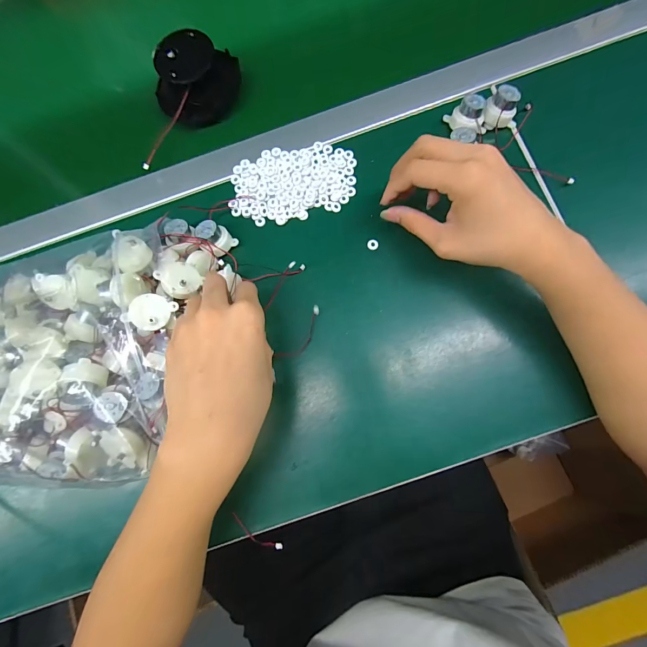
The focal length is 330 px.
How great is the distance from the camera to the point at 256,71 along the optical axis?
787mm

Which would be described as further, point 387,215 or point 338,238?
point 338,238

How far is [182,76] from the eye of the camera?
0.33 meters

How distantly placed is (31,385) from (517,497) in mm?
1273

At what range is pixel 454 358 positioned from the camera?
1.029 feet

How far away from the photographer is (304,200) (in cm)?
33.8

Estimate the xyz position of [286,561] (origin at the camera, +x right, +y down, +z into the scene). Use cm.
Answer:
(-4.7, 30.8, 42.3)

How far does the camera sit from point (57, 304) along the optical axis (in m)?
0.30

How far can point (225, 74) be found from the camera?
35.2 centimetres

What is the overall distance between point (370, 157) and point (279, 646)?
0.59 metres

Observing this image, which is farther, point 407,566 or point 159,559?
point 407,566

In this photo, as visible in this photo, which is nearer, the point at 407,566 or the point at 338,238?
the point at 338,238

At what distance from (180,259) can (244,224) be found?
7.4 centimetres

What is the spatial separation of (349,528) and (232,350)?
1.119ft

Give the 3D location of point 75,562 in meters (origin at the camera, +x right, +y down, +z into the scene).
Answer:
(-0.236, 0.228, 0.312)

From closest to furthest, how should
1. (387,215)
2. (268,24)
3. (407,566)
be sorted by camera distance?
1. (387,215)
2. (407,566)
3. (268,24)

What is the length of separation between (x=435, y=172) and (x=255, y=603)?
543 mm

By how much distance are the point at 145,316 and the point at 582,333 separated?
14.15 inches

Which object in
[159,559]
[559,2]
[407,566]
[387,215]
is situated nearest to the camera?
[159,559]

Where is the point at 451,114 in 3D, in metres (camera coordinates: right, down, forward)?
(0.132, -0.215, 0.336)

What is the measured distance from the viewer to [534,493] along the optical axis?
101.8 centimetres

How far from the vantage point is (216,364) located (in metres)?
0.21

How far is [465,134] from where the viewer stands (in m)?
0.32
